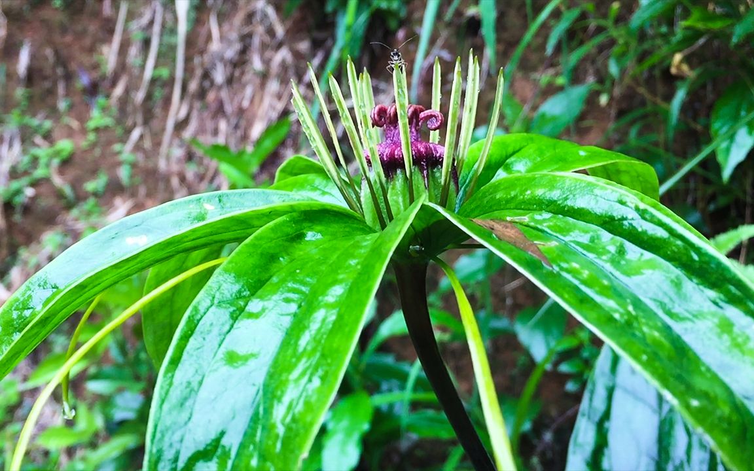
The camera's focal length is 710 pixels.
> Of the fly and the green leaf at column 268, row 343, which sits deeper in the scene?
From the camera's viewpoint, the farther of the fly and the green leaf at column 268, row 343 is the fly.
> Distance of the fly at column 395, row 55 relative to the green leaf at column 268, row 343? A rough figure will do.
The distance from the green leaf at column 268, row 343 to the fly at column 395, row 55 is 62 millimeters.
